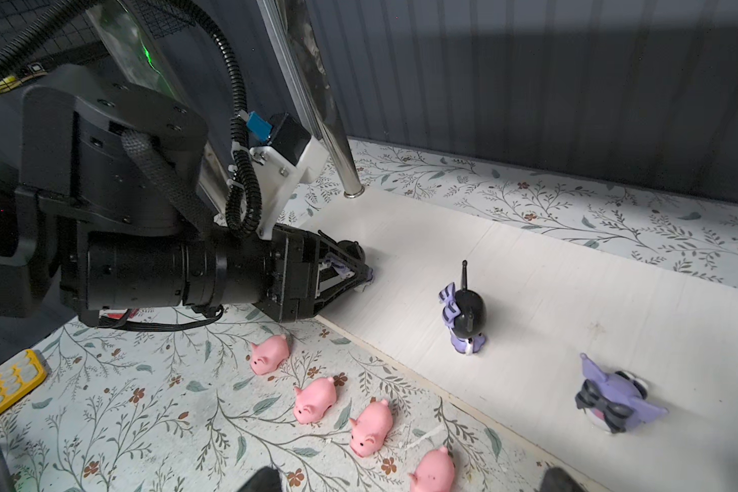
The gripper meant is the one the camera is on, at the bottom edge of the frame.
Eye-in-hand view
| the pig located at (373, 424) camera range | 31 centimeters |
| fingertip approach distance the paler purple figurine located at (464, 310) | 16 centimeters |
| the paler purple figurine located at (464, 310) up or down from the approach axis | down |
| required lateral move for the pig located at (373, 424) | left |
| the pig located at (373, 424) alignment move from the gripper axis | 3 centimeters to the left, then 15 centimeters down |
